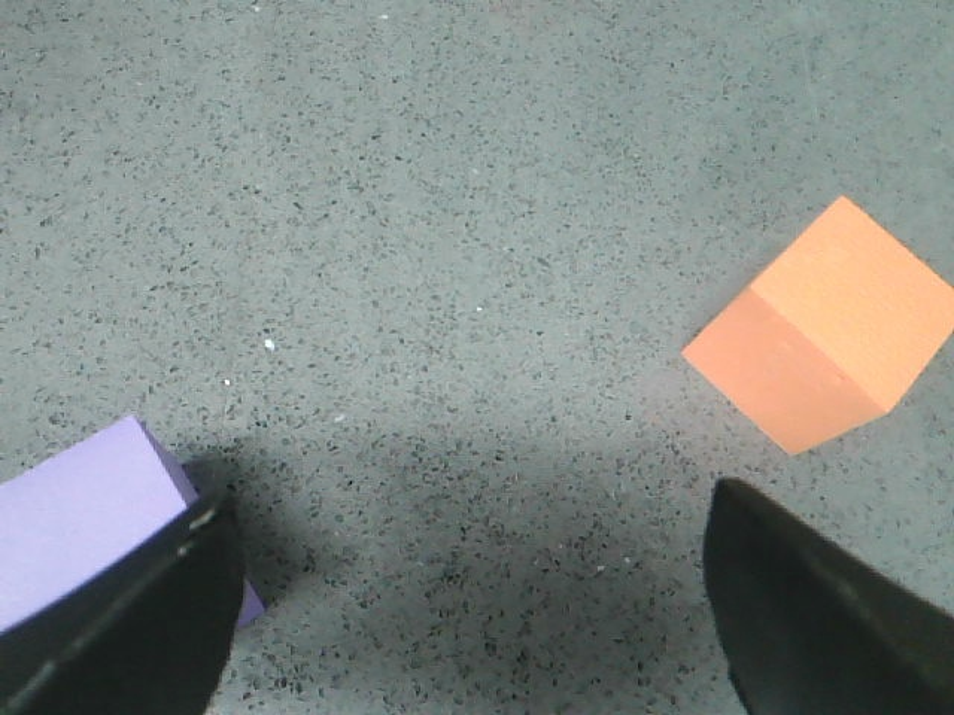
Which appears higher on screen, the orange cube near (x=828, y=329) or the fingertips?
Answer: The orange cube near (x=828, y=329)
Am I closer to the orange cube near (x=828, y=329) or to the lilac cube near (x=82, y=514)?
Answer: The lilac cube
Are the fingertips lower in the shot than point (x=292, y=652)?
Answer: No
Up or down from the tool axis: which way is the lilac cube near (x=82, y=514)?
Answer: Down
